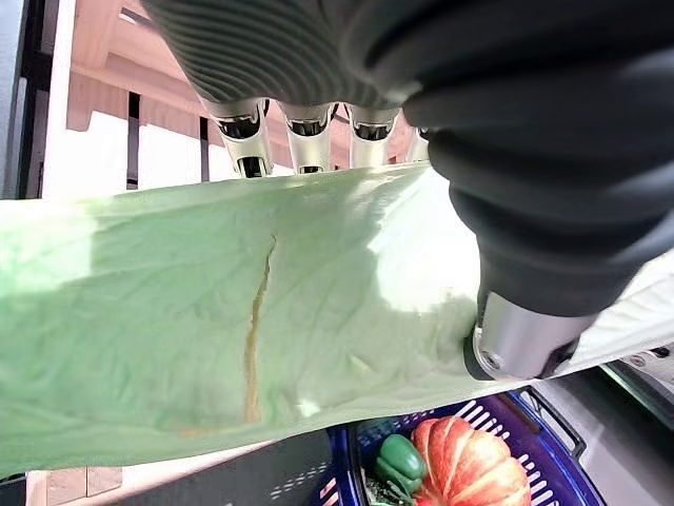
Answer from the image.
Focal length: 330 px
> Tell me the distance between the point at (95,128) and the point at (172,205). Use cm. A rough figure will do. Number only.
31
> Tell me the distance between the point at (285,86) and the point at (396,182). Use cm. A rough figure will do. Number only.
6
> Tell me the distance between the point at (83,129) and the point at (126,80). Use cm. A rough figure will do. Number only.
7
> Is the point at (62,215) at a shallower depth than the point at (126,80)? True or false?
True.
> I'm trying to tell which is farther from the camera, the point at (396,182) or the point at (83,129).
point at (83,129)
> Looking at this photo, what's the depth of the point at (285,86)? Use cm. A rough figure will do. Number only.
8
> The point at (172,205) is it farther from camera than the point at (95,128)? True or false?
False.
